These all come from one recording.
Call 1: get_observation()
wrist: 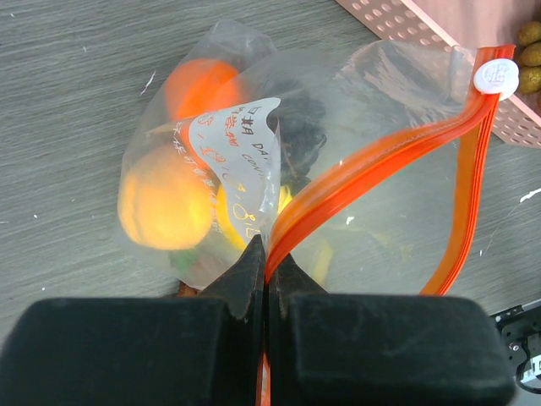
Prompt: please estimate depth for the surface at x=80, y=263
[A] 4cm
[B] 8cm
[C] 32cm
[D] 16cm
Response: C

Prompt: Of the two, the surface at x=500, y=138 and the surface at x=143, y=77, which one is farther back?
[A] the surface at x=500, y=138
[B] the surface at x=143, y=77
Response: A

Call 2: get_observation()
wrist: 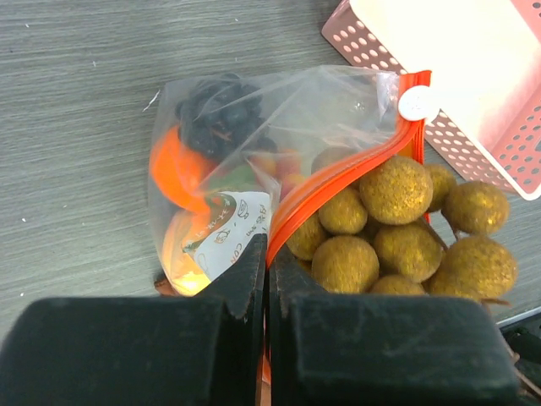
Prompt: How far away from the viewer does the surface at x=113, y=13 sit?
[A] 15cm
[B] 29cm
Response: B

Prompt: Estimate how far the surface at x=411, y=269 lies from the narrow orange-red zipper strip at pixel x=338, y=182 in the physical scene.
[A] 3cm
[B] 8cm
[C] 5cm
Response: C

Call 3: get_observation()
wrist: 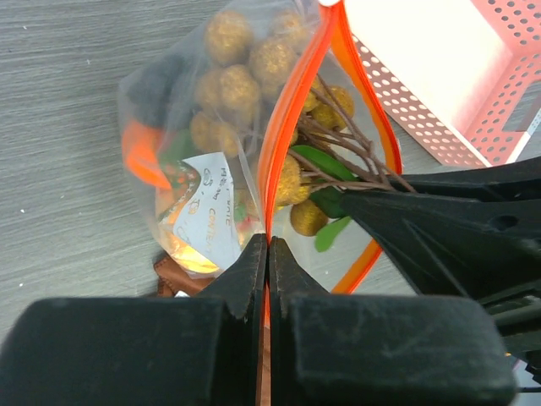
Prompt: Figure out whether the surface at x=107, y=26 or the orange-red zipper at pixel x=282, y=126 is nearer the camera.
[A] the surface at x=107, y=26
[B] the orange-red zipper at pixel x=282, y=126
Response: B

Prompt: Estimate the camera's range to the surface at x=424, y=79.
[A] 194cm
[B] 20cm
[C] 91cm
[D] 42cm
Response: D

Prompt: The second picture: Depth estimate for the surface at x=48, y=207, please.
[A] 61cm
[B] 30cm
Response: B

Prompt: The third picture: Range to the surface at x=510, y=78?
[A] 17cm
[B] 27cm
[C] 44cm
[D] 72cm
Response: C

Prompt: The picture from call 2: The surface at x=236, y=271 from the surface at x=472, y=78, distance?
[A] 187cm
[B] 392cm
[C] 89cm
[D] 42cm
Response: D

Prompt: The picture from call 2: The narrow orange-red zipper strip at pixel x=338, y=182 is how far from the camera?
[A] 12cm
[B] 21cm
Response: A

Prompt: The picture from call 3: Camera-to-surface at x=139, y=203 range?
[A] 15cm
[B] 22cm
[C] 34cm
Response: C

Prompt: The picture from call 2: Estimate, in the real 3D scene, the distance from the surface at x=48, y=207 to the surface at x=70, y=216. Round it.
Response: 2cm.

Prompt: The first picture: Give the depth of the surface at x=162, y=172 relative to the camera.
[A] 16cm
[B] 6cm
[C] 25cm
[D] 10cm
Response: C

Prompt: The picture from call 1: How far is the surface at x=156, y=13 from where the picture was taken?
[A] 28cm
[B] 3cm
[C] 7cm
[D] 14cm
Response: A

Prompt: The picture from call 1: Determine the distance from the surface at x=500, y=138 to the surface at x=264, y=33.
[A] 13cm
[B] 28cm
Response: B

